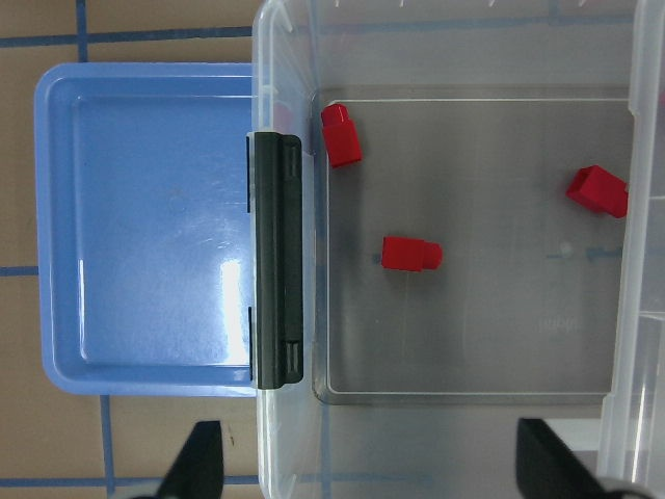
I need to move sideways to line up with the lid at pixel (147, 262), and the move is 21.3 centimetres to the left.
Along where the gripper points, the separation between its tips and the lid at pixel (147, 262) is 35.5 centimetres.
